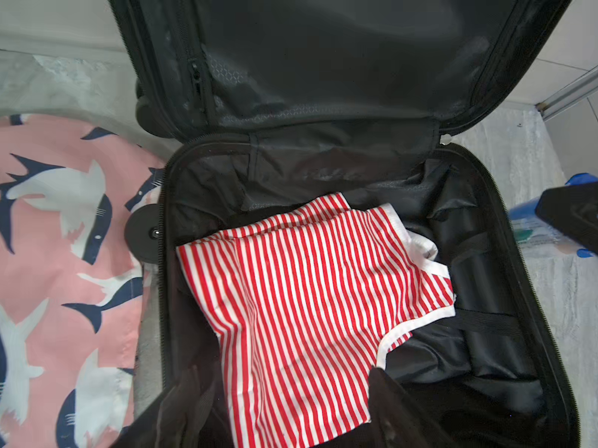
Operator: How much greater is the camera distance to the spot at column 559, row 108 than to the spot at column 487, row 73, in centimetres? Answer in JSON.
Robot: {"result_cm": 30.4}
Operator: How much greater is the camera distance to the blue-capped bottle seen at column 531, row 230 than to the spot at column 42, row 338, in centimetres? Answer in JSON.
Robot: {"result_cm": 12.3}
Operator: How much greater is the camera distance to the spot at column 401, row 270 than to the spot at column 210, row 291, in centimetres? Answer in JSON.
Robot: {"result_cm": 8.5}
